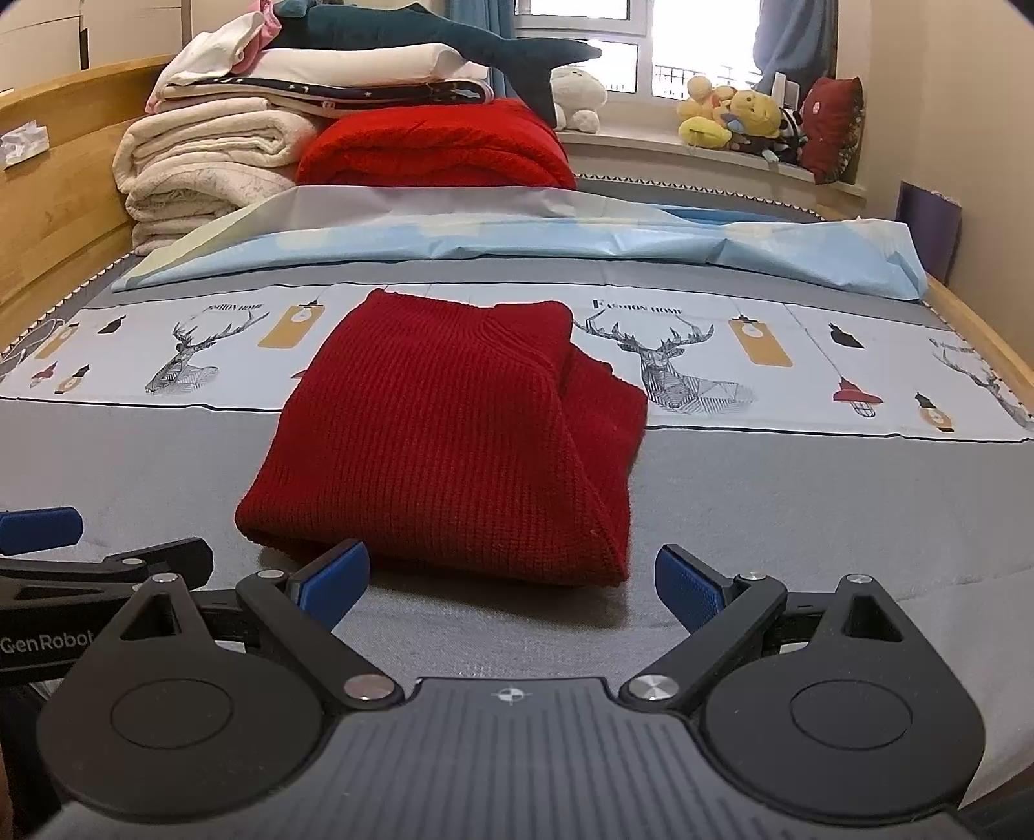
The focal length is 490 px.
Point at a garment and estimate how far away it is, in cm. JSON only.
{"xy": [452, 440], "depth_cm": 29.8}
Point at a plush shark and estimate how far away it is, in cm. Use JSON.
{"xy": [413, 39], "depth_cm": 84.1}
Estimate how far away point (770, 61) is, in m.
1.282
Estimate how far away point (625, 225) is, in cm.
86.3
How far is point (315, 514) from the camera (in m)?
0.279
